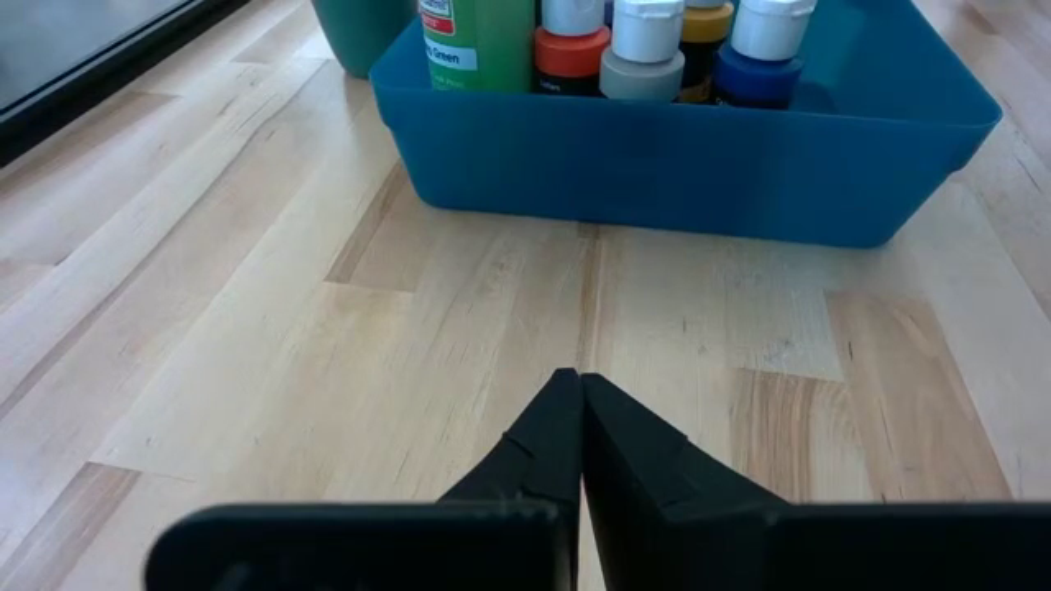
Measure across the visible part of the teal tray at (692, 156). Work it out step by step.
Physical size: about 23.7 cm
Edge pixels: (386, 123), (997, 123)
Apparent size = 997 - 386 = 611 px
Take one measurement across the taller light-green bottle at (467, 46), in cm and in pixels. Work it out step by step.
Physical size: about 4.6 cm
Edge pixels: (426, 46), (532, 46)
Apparent size = 532 - 426 = 106 px
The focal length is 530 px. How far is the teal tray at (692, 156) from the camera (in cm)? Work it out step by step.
Distance from the camera = focal length * physical size / apparent size = 530 * 23.7 / 611 = 20.6 cm
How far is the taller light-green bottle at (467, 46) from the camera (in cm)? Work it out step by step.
Distance from the camera = focal length * physical size / apparent size = 530 * 4.6 / 106 = 23.0 cm
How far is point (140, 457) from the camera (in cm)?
18.7
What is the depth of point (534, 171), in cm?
24.1
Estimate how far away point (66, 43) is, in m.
0.393
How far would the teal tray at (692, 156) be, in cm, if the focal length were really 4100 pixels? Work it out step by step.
Distance from the camera = focal length * physical size / apparent size = 4100 * 23.7 / 611 = 159.0 cm
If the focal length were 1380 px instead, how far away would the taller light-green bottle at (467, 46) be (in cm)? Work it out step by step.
Distance from the camera = focal length * physical size / apparent size = 1380 * 4.6 / 106 = 59.9 cm
